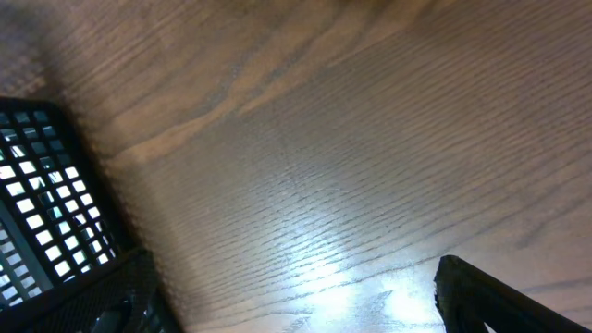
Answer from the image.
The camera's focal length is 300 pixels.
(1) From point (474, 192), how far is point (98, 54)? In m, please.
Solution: About 0.304 meters, straight-line.
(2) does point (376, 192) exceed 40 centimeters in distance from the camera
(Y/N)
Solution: N
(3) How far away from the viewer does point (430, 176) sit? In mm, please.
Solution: About 217 millimeters from the camera.
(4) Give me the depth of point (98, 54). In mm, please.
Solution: I'd estimate 233 millimeters.
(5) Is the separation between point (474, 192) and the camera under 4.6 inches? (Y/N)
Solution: N
